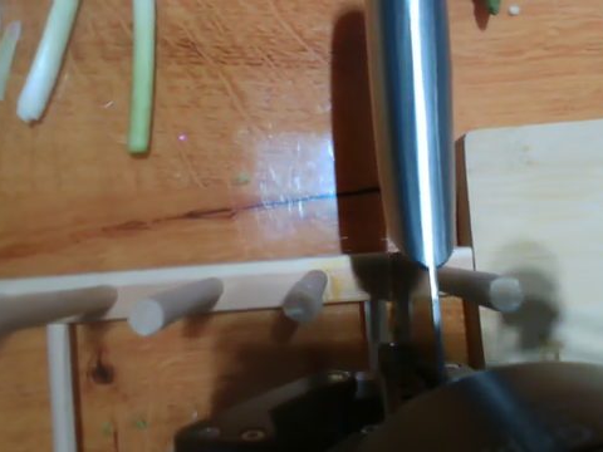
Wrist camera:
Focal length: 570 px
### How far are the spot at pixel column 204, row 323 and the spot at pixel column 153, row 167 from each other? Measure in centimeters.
Approximately 7.2cm.

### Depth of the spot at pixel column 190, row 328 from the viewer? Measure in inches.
Approximately 9.7in.

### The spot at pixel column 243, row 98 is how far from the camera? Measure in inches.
It's about 9.9in away.

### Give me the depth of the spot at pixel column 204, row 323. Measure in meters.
About 0.246m.

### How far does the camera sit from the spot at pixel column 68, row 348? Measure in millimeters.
That's 237mm.

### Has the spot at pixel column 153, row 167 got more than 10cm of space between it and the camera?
yes

